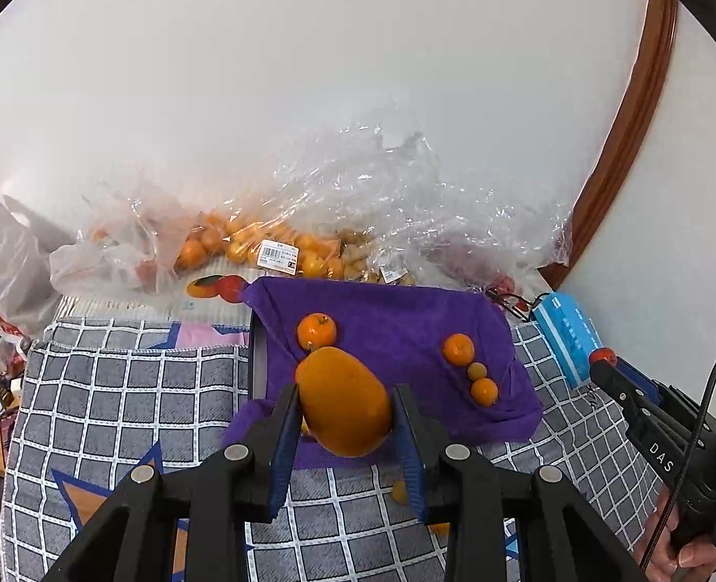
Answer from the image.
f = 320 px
Operator: Can you tell how far the spot at pixel (254,288) is from the camera? A rough figure will do. Reply in plain English.
Robot: The distance from the camera to the spot at pixel (254,288) is 35 cm.
Operator: Where along the depth axis is the spot at pixel (435,111), counting from the camera? A rough figure will do. Reply in plain English.
Robot: The picture puts the spot at pixel (435,111) at a depth of 42 cm.
Operator: How much distance lies between the spot at pixel (72,341) and the spot at pixel (260,535), point to point? A rough figure will do. Reply in plain English.
Robot: Taking depth into account, the spot at pixel (72,341) and the spot at pixel (260,535) are 30 cm apart.
Operator: In this picture, how far from the camera is the spot at pixel (374,111)? A rough figure will do. Reply in plain English.
Robot: The spot at pixel (374,111) has a depth from the camera of 40 cm.
Operator: At what distance from the camera does the spot at pixel (89,262) appear? A rough figure will do. Reply in plain English.
Robot: The estimated depth of the spot at pixel (89,262) from the camera is 24 cm.
